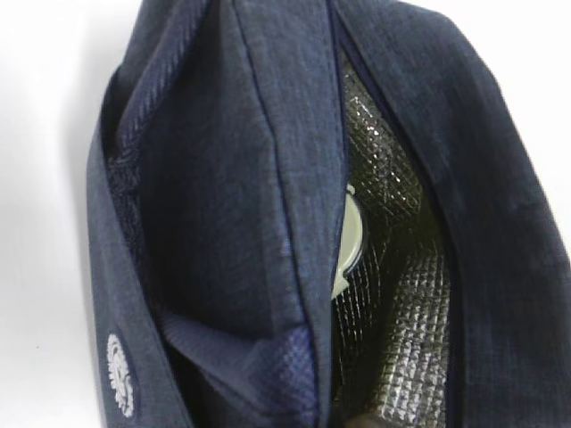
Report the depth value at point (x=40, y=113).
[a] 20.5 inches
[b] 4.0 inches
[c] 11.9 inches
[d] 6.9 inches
c
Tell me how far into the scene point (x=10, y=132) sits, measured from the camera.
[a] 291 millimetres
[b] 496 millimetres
a
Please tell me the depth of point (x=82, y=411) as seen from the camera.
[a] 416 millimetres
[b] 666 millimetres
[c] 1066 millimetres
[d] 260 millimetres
d
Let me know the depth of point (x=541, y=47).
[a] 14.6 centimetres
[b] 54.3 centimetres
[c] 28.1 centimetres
b
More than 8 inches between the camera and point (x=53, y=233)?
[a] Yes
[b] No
a
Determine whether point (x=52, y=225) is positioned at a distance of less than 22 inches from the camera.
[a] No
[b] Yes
b
